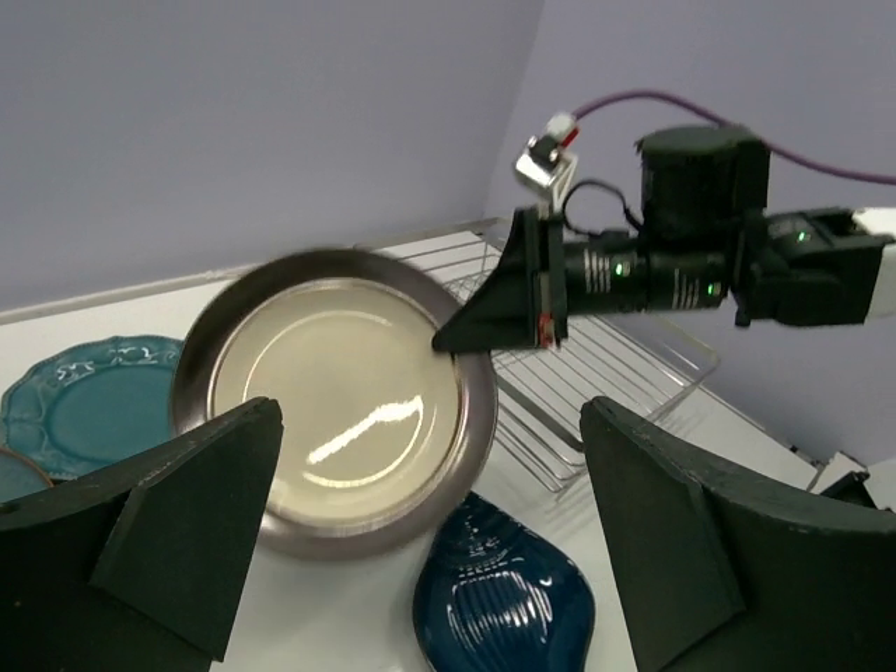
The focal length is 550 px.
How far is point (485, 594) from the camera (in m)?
0.44
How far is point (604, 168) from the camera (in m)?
0.90
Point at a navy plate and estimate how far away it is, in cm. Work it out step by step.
Location: (504, 597)
Edge pixels: (417, 581), (585, 581)
Span in pixels = 585 - 417 = 168 px
Physical span ≈ 14.8 cm
Depth = focal length · physical span / span in pixels = 550 · 14.8 / 168 = 48.5 cm
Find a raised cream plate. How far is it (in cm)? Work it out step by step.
Location: (336, 399)
Edge pixels: (248, 275), (437, 525)
Span in pixels = √((437 - 248)² + (525 - 275)²) = 313 px
Physical span ≈ 21.7 cm
Depth = focal length · physical span / span in pixels = 550 · 21.7 / 313 = 38.1 cm
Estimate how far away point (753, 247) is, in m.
0.34
